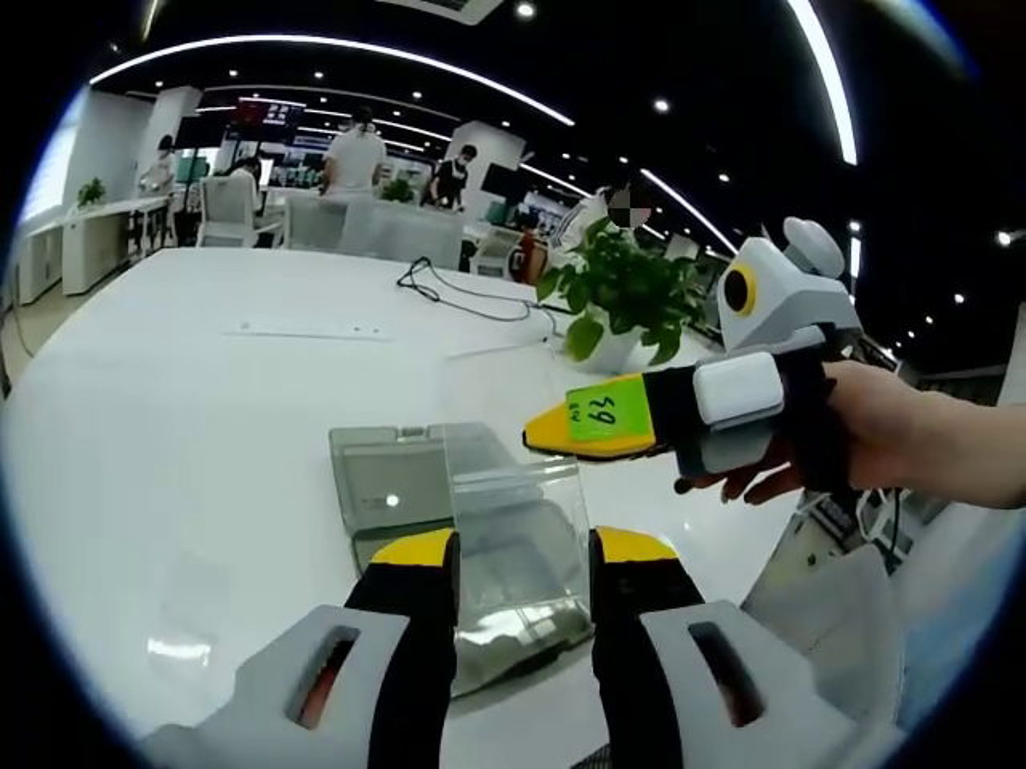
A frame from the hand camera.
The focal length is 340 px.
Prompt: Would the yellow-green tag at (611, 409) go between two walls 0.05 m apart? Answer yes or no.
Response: yes

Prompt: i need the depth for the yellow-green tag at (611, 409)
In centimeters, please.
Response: 11.6 cm

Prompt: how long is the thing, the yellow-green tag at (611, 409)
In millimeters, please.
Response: 29 mm

